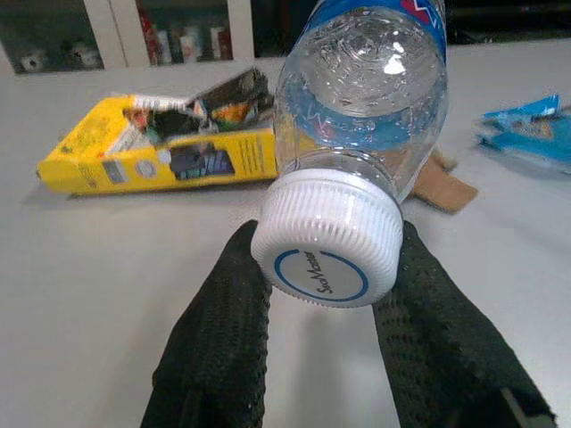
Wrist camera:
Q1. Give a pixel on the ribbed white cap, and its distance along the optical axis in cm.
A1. (326, 255), 6.6 cm

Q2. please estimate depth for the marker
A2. not found

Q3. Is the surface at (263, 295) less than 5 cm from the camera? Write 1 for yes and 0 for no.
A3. 0

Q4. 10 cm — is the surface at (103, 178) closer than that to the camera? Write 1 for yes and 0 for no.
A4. 0

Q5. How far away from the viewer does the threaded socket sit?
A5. not visible

